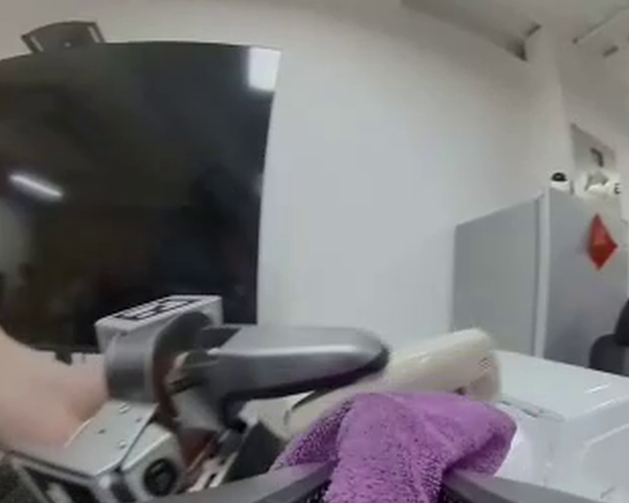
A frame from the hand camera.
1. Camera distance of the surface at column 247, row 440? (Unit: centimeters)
That's 16 cm.
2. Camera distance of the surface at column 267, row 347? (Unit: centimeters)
That's 14 cm.
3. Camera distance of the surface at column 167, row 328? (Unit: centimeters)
That's 16 cm.
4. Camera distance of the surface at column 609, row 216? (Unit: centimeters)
That's 78 cm.
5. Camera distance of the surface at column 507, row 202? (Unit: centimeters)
That's 136 cm.
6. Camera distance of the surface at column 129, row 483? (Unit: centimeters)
That's 9 cm.
